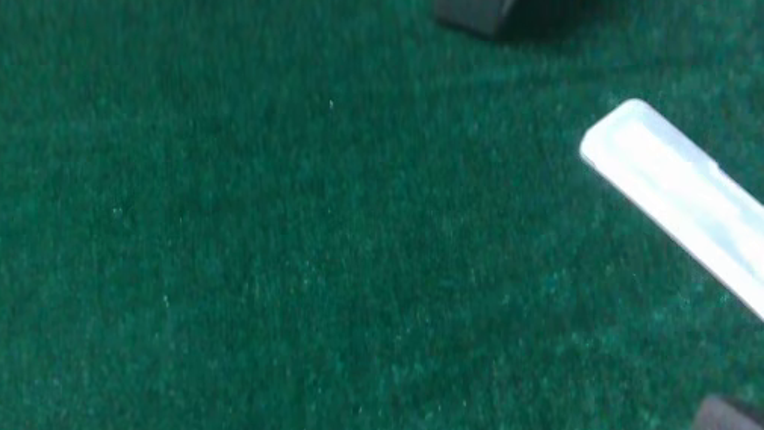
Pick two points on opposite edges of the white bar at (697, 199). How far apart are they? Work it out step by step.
Physical size ~ 3.8 cm
Opposite edges: (667, 234), (722, 172)
Size in pixels = sqrt((722 - 667)**2 + (234 - 172)**2) = 83 px
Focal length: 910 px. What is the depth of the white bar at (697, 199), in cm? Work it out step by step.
Distance = focal length * physical size / size in pixels = 910 * 3.8 / 83 = 41.7 cm
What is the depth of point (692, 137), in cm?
43.5
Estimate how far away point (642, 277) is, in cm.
40.7
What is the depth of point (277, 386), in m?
0.40
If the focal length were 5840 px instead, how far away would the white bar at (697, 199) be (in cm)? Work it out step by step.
Distance = focal length * physical size / size in pixels = 5840 * 3.8 / 83 = 267.4 cm
